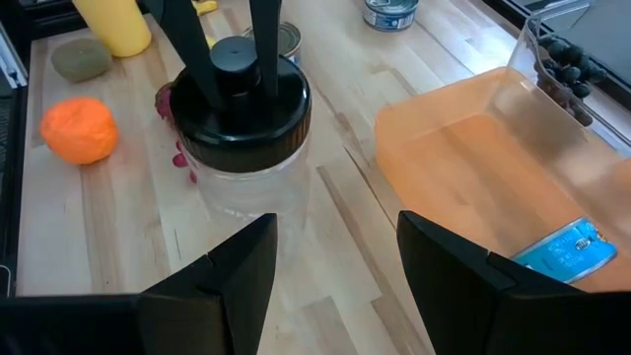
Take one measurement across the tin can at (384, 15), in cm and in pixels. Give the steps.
Real span ≈ 7.8 cm
Edge pixels: (364, 15), (414, 15)
Span in pixels = 414 − 364 = 50 px
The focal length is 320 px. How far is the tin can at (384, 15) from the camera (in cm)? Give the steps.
Depth = focal length × real span / span in pixels = 320 × 7.8 / 50 = 49.9 cm
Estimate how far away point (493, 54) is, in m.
0.476
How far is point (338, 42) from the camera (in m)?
0.496
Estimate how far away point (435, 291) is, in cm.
8.4
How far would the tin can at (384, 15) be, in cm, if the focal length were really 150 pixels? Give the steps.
Depth = focal length × real span / span in pixels = 150 × 7.8 / 50 = 23.4 cm
